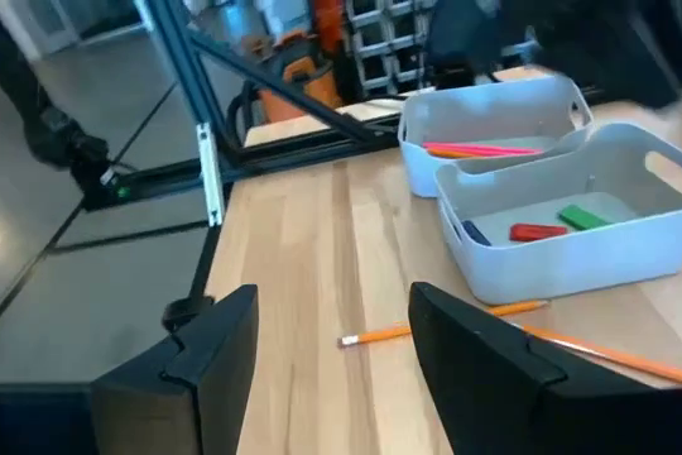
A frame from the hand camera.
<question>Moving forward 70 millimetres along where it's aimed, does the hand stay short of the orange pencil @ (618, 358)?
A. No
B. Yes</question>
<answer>B. Yes</answer>
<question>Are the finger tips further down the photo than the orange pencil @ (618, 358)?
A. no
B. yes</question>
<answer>A. no</answer>
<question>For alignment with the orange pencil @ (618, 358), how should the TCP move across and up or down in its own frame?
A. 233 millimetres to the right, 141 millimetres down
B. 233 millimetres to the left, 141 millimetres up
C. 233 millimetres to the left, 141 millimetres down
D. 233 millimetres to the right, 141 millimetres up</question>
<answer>A. 233 millimetres to the right, 141 millimetres down</answer>
